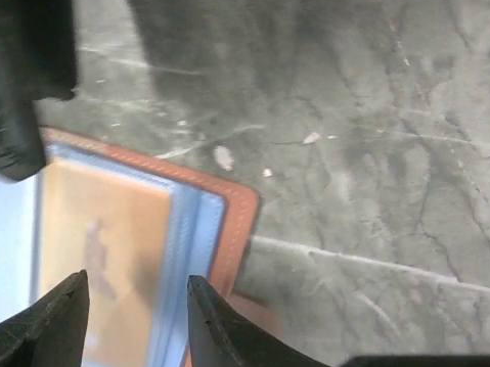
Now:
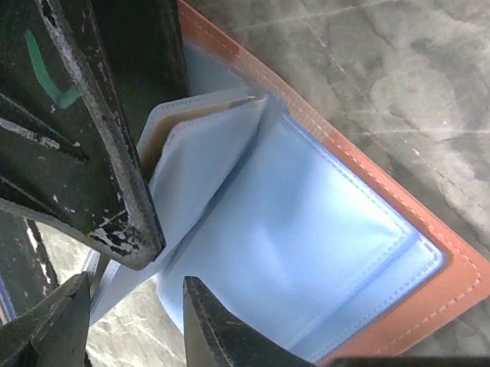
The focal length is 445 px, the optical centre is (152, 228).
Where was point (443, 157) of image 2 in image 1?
[484, 173]
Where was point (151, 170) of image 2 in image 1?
moved
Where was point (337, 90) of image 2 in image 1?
[393, 82]
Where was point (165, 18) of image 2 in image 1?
moved
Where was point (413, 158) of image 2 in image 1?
[455, 169]
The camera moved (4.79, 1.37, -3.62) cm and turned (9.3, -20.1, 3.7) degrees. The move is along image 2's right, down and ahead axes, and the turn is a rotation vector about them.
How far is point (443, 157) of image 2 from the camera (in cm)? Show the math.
In image 1: (484, 173)
Lens distortion: too large to triangulate
Depth by eye ≈ 12.0 cm
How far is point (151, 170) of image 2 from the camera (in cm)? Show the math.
In image 1: it moved, so can't triangulate
Depth by eye ≈ 12.0 cm
